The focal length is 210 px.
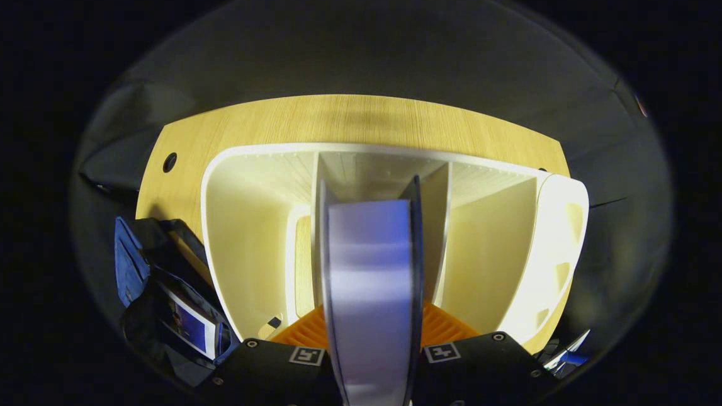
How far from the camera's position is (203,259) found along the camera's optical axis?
0.253 meters

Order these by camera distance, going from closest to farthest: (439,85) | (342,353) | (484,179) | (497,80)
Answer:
(342,353)
(484,179)
(497,80)
(439,85)

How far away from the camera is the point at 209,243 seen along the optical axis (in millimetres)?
124

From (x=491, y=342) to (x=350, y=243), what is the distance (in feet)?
0.294

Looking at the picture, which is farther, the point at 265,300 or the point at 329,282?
the point at 265,300

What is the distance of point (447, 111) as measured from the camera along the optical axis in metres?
0.307

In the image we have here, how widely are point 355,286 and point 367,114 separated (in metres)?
0.308

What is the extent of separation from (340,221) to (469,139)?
313 millimetres

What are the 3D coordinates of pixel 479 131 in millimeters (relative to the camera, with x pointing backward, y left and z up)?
(-301, -215, 151)

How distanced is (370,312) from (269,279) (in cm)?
20.2

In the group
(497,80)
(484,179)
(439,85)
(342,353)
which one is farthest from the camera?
(439,85)

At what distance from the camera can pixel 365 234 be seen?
0.092 metres

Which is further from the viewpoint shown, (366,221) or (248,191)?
(248,191)

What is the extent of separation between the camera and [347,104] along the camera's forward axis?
31.6cm

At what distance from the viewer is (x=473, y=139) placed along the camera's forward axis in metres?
0.297

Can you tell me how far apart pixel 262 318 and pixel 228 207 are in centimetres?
15.8

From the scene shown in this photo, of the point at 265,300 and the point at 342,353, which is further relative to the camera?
the point at 265,300

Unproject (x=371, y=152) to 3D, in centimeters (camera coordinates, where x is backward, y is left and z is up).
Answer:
(-11.7, -0.6, 3.4)

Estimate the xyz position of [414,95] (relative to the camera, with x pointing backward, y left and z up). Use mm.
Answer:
(-293, -90, 210)

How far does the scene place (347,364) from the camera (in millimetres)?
70

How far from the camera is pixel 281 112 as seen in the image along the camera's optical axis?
318 millimetres

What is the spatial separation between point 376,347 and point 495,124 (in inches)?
16.96

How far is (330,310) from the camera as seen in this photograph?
0.084 metres
